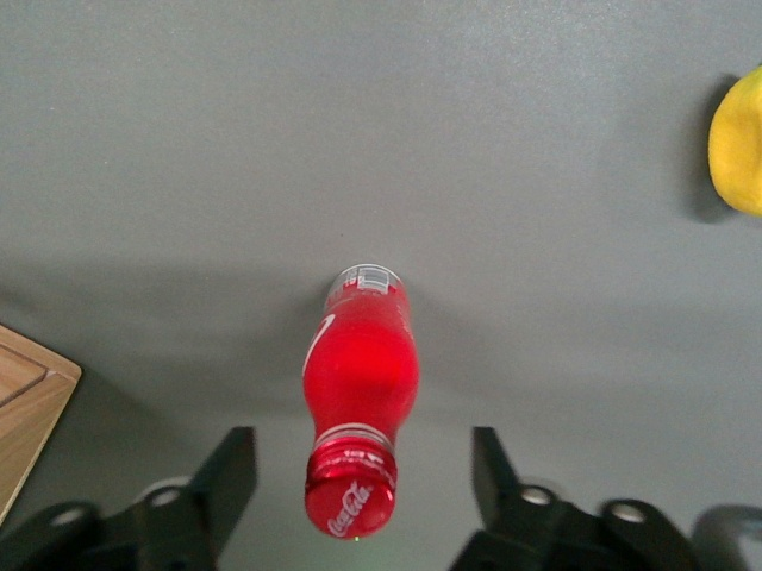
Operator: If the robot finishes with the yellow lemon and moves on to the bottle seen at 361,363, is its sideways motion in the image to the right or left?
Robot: left
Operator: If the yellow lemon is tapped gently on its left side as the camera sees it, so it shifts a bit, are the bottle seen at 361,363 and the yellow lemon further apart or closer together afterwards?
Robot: further apart
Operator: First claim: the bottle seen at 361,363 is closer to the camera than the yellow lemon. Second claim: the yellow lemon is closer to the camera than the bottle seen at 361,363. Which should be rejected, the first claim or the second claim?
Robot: the second claim
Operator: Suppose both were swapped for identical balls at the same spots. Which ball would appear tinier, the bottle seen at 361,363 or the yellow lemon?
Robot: the yellow lemon
